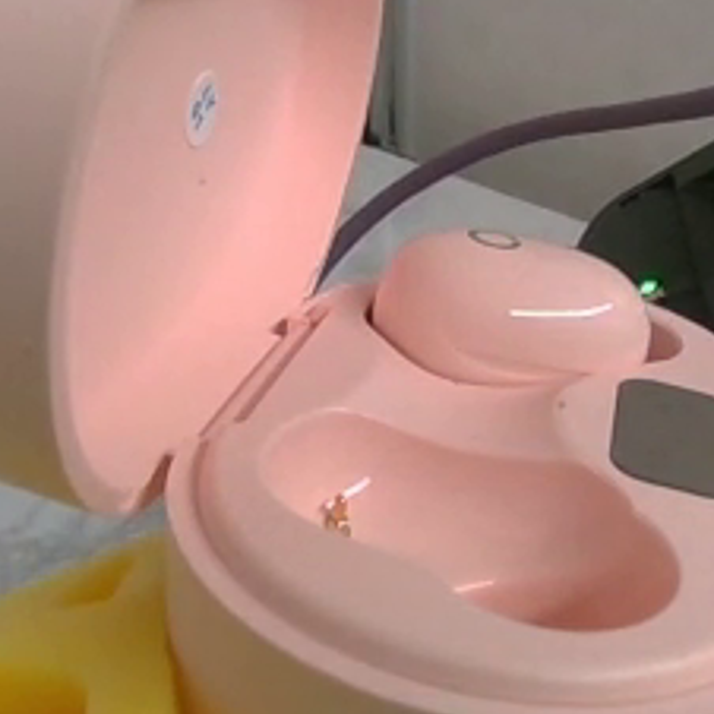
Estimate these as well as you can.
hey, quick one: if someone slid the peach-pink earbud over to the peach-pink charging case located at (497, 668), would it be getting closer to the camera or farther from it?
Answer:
Closer.
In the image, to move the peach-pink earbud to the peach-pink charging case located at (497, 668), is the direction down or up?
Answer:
Down.
